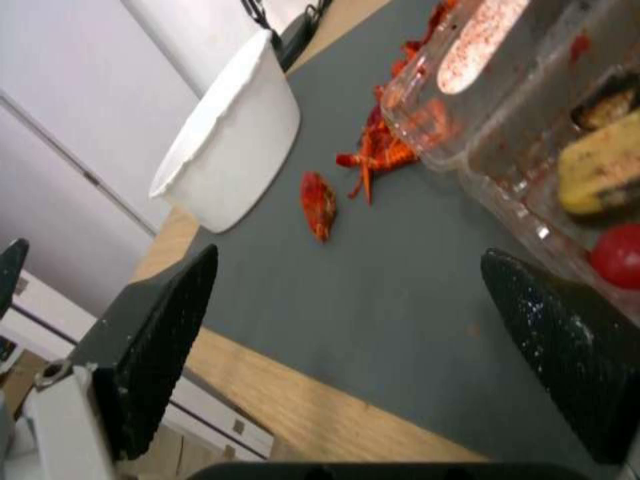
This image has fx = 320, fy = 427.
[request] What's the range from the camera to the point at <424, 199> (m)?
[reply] Roughly 0.224 m.
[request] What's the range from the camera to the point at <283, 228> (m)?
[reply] Roughly 0.341 m.
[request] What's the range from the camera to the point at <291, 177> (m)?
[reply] Roughly 0.386 m.
